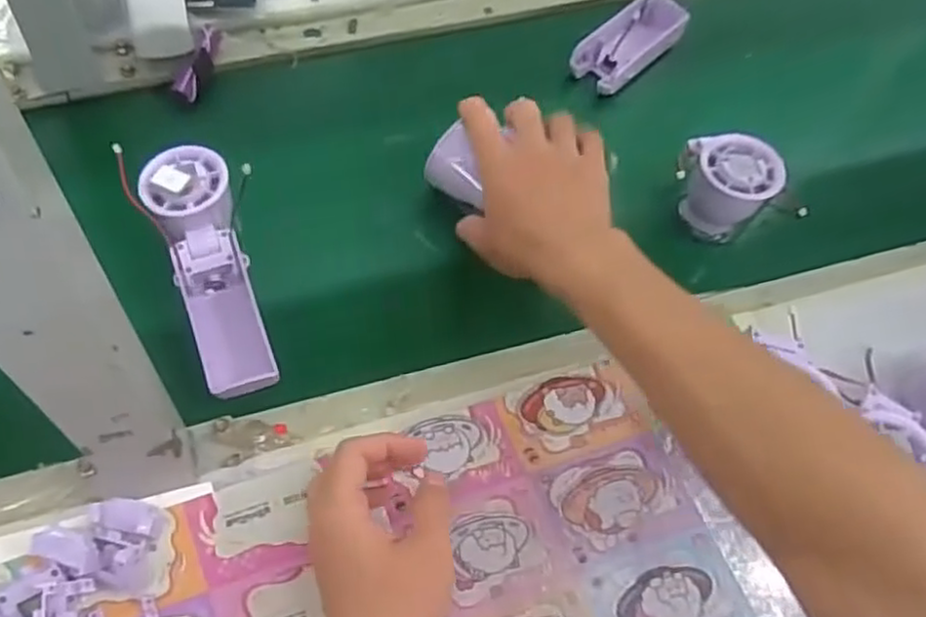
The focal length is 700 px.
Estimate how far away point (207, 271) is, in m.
0.444
